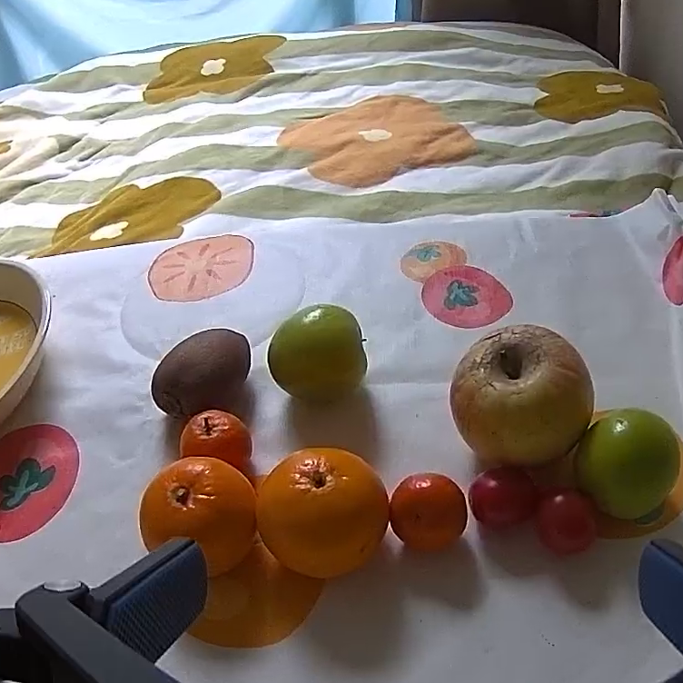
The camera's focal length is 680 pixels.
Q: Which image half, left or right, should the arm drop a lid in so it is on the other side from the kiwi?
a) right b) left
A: a
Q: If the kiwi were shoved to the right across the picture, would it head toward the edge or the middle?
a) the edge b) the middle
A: b
